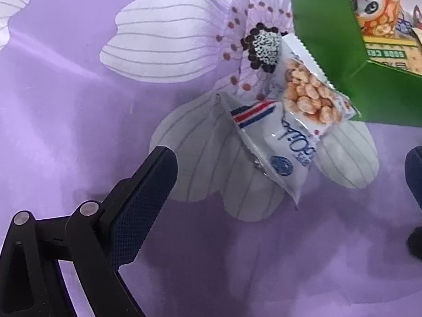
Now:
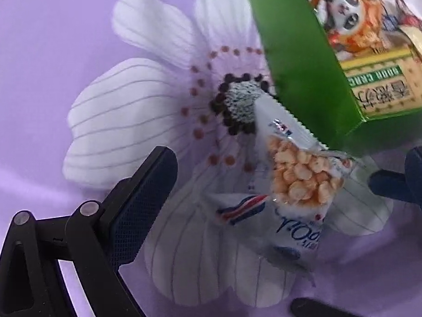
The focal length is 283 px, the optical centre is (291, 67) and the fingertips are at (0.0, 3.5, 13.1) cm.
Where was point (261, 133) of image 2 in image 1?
[283, 59]
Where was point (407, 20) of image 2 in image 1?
[420, 26]
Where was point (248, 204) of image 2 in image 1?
[259, 106]
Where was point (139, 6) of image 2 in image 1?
out of view
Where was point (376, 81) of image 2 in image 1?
[383, 57]
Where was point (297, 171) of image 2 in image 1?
[307, 89]
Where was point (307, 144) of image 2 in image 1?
[319, 77]
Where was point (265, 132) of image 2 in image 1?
[286, 57]
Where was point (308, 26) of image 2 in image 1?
out of view
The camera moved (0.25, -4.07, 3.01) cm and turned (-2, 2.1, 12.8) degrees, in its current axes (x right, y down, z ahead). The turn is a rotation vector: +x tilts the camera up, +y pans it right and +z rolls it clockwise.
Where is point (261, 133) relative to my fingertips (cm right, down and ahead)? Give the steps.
In image 1: (283, 59)
Lens distortion: small
Without the rotation = (283, 59) rotated by (2, -2.1, -12.8) degrees = (270, 52)
Disparity in y = 52 - 133 = -81 px
Pixels from centre = 52 - 67 = -15 px
Depth = (focal length × move down - pixels from centre × move ahead) / disparity = (283 × (-4.07) - (-15) × 3.01) / (-81) = (-1151.81 - (-45.15)) / (-81) = -1106.66 / (-81) = 13.7 cm
Right of the camera = (x - centre x) × depth / focal length = (261 - 291) × 13.7 / 283 = -1.5 cm
Down from the camera = (y - centre y) × depth / focal length = (133 - 67) × 13.7 / 283 = 3.2 cm
From the fingertips = (right, down, depth) - fingertips = (-1.5, 3.2, 13.7) - (0.0, 3.5, 13.1) = (-1.5, -0.3, 0.6) cm
Is that point where the fingertips would close? maybe
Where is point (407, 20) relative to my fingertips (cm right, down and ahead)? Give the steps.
In image 1: (420, 26)
Lens distortion: too large to triangulate
Depth ≈ 29.0 cm
Right of the camera ≈ 12.7 cm
Down from the camera ≈ -5.1 cm
From the fingertips = (right, down, depth) - fingertips = (12.7, -5.1, 29.0) - (0.0, 3.5, 13.1) = (12.7, -8.6, 15.9) cm
Is that point where the fingertips would close? no
